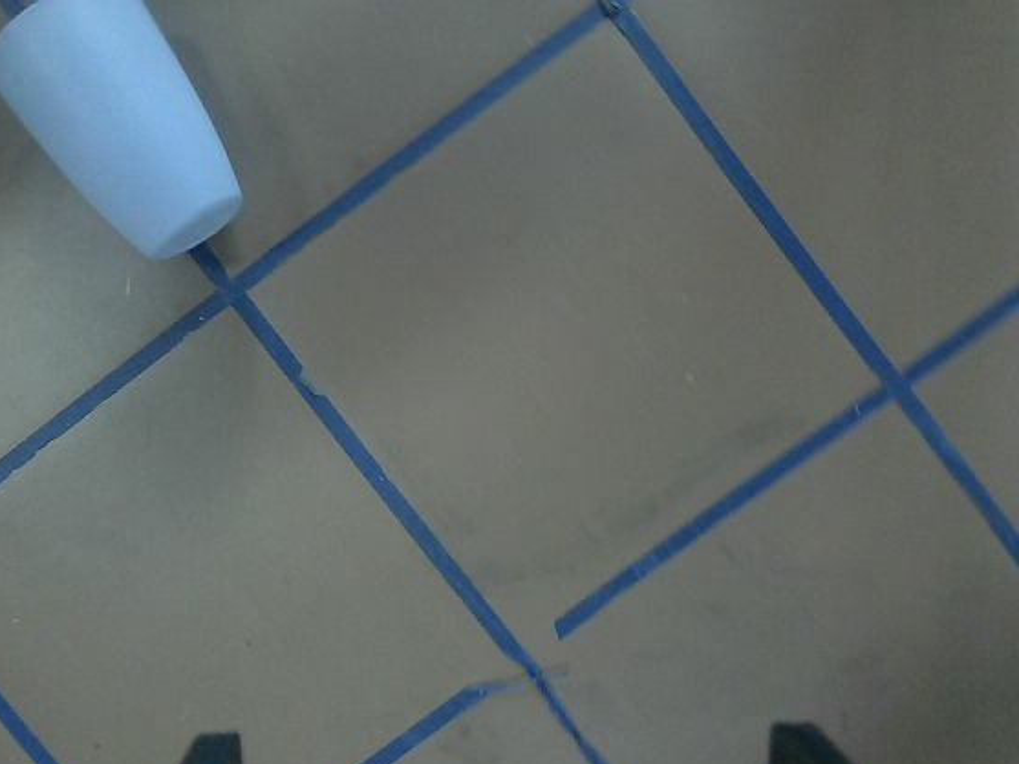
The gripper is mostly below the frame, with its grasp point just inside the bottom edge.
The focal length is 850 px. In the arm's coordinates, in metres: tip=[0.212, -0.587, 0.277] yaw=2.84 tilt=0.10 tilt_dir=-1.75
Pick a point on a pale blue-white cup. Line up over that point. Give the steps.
Pale blue-white cup: at (90, 74)
Going straight down, the gripper lands at: (472, 549)
Error right in the image ≈ -0.159 m
Error up in the image ≈ 0.215 m
Image right, in the arm's axes = (cos(yaw), sin(yaw)) = (cos(2.84), sin(2.84)) = (-0.955, 0.297)
Image up, in the arm's axes = (-sin(yaw), cos(yaw)) = (-0.297, -0.955)
Move = error right × image right + error up × image up = -0.159 × (-0.955, 0.297) + 0.215 × (-0.297, -0.955) = (0.088, -0.253) m
New position = tip + move = (0.212, -0.587) + (0.088, -0.253) = (0.300, -0.840) m
Distance to move = √(0.088² + (-0.253)²) = 0.268 m
Lined up to begin with (within 0.02 m)? 0.268 ≥ 0.02, so no
